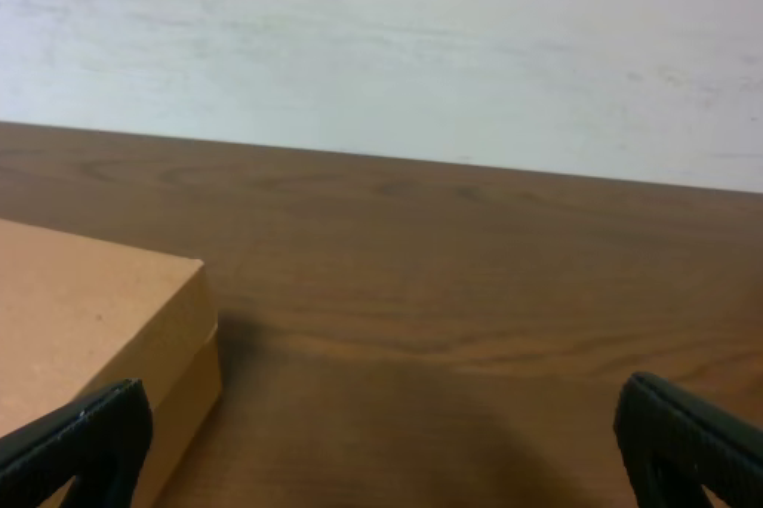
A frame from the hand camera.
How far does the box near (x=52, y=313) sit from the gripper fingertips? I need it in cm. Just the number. 17.1
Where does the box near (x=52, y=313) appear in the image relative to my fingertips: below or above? above
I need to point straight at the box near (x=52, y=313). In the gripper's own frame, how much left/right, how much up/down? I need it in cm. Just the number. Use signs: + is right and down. (-13.7, 4.0)
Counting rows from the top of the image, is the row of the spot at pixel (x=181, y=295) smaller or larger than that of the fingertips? smaller
